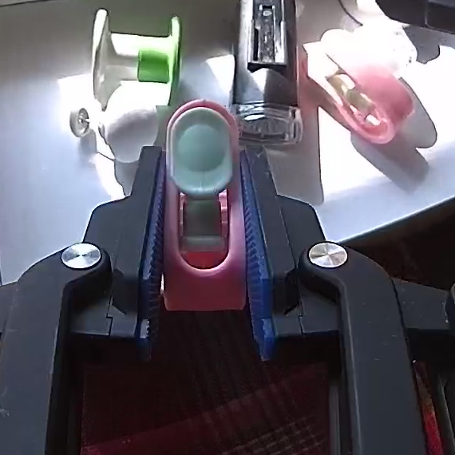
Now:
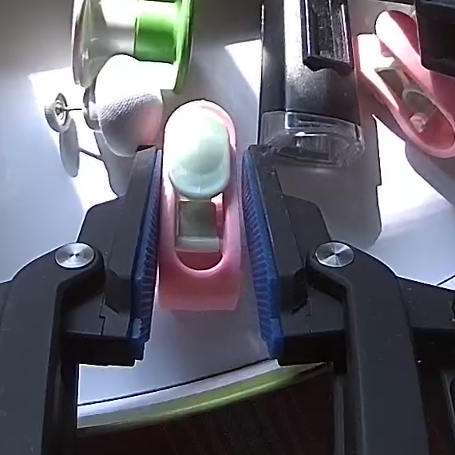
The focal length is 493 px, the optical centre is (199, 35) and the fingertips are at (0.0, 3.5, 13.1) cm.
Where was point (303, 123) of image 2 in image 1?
[250, 110]
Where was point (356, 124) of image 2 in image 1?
[293, 109]
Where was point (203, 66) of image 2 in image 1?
[189, 80]
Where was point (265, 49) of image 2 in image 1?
[235, 61]
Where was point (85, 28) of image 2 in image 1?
[101, 57]
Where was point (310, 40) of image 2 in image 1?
[253, 50]
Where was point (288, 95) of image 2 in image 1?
[245, 92]
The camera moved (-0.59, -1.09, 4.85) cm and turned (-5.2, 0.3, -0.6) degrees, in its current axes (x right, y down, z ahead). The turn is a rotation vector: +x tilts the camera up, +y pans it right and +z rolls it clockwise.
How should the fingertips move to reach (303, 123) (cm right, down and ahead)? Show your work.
Same point in image 1: (250, 110)
Lens distortion: small
With the camera's turn undone = (250, 110) rotated by (5.2, -0.3, 0.6) degrees = (246, 65)
Parallax in y = 65 - 123 = -58 px
Pixels from centre = 65 - 35 = 30 px
Depth = (focal length * move down - pixels from centre * move ahead) / parallax = (493 * (-1.09) - 30 * 4.85) / (-58) = (-537.37 - 145.5) / (-58) = -682.87 / (-58) = 11.8 cm
Right of the camera = (x - centre x) * depth / focal length = (303 - 199) * 11.8 / 493 = 2.5 cm
Down from the camera = (y - centre y) * depth / focal length = (123 - 35) * 11.8 / 493 = 2.1 cm
Offset = (right, down, depth) - fingertips = (2.5, 2.1, 11.8) - (0.0, 3.5, 13.1) = (2.5, -1.4, -1.3) cm
Would closing now pinch that exact spot? maybe
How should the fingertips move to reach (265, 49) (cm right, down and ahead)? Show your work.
Same point in image 1: (235, 61)
Lens distortion: small
With the camera's turn undone = (235, 61) rotated by (5.2, -0.3, 0.6) degrees = (232, 17)
Parallax in x = 232 - 265 = -33 px
Pixels from centre = 232 - 199 = 33 px
Depth = (focal length * move right - pixels from centre * move ahead) / parallax = (493 * (-0.59) - 33 * 4.85) / (-33) = (-290.87 - 160.05) / (-33) = -450.92 / (-33) = 13.7 cm
Right of the camera = (x - centre x) * depth / focal length = (265 - 199) * 13.7 / 493 = 1.8 cm
Down from the camera = (y - centre y) * depth / focal length = (49 - 35) * 13.7 / 493 = 0.4 cm
Offset = (right, down, depth) - fingertips = (1.8, 0.4, 13.7) - (0.0, 3.5, 13.1) = (1.8, -3.1, 0.6) cm
Would closing now pinch that exact spot? no
